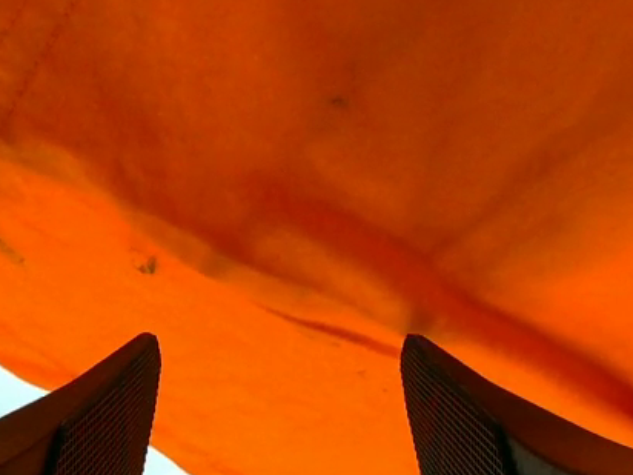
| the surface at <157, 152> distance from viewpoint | 14.5 centimeters |
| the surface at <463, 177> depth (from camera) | 13.9 centimeters |
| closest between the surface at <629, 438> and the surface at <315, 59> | the surface at <315, 59> |
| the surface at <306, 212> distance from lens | 15.2 centimeters |
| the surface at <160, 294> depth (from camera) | 17.9 centimeters |
